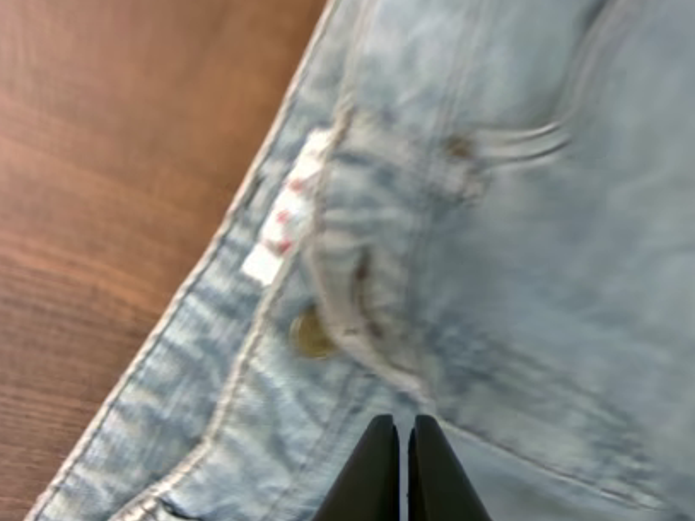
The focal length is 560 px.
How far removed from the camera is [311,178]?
18.2cm

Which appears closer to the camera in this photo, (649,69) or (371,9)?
(371,9)

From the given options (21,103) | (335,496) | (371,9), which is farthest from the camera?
(371,9)

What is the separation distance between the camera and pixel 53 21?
16.1cm

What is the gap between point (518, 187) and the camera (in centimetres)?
19.8

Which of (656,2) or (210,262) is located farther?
(656,2)

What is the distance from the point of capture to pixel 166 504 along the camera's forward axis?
0.596ft

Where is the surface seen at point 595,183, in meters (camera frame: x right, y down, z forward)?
(0.097, -0.030, 0.208)

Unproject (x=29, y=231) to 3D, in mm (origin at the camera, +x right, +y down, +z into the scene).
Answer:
(-88, -8, 165)

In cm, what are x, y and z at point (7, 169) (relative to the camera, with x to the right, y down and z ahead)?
(-9.3, -2.5, 16.2)

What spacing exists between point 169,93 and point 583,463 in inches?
8.10

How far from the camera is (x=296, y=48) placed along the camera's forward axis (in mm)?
178

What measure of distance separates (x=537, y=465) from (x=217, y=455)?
4.77 inches

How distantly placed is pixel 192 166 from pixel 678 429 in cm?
22.8

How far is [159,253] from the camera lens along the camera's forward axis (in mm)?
174

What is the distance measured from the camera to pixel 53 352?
170 millimetres

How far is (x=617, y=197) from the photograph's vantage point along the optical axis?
0.212 meters

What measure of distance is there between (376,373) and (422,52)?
11.1 centimetres

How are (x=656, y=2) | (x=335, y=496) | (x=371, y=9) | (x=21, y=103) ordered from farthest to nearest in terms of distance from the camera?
(x=656, y=2) > (x=371, y=9) > (x=21, y=103) > (x=335, y=496)

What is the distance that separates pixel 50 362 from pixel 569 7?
212 mm

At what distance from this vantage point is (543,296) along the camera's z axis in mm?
206

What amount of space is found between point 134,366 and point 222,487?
0.158 ft

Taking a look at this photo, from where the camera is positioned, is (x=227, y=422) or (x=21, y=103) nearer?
(x=21, y=103)
